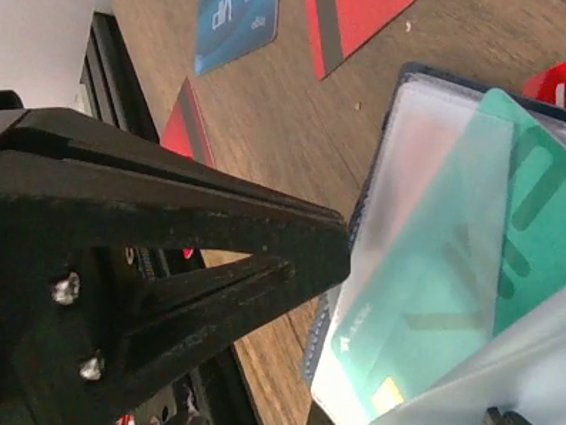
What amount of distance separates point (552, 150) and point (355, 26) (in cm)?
9.8

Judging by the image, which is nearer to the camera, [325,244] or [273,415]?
[325,244]

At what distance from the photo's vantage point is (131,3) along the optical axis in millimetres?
420

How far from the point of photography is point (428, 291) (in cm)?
12.4

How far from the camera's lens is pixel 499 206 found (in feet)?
0.354

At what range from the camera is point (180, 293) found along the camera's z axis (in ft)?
0.490

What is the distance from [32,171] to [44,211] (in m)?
0.011

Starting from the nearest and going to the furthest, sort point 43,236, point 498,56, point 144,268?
1. point 43,236
2. point 498,56
3. point 144,268

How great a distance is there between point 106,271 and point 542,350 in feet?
0.340

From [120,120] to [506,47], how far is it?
34.3 centimetres

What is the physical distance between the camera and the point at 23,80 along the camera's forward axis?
56.0cm

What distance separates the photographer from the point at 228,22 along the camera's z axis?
0.267m

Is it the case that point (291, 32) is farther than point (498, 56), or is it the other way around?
point (291, 32)

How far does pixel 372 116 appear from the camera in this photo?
0.169 meters

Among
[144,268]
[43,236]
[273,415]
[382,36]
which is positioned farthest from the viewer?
[144,268]

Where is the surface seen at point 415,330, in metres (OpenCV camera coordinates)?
(0.031, 0.027, 0.126)

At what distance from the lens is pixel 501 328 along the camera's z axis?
105 mm

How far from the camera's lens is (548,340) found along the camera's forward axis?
83 mm

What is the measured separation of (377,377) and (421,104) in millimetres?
68

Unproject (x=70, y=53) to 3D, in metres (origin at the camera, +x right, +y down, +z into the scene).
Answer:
(-0.199, -0.150, 0.555)

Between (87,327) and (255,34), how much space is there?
15.7cm

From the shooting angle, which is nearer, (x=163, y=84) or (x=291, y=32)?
(x=291, y=32)

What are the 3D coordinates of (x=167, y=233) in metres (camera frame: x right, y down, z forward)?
(-0.023, 0.004, 0.117)
